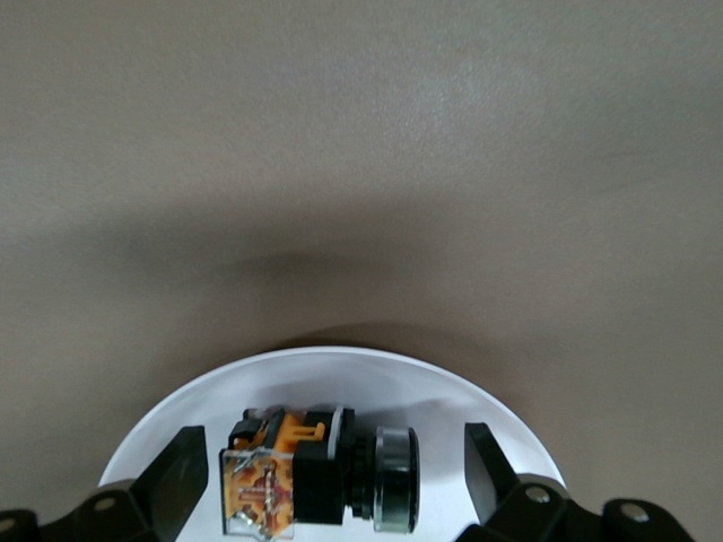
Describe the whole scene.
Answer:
A white round plate sits on a plain greyish-brown surface, with a black and orange electrical part that looks like a push-button switch lying on it. Two black gripper fingers reach in from the bottom left and bottom right, on either side of the part. Soft shadows fall on the surface beyond the plate.
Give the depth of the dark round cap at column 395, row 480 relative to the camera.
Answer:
14.7 centimeters
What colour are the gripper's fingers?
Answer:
The gripper's fingers are black.
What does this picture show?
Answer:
It shows a black and orange switch-like part with a clear cover lying on a white plate between two black gripper fingers.
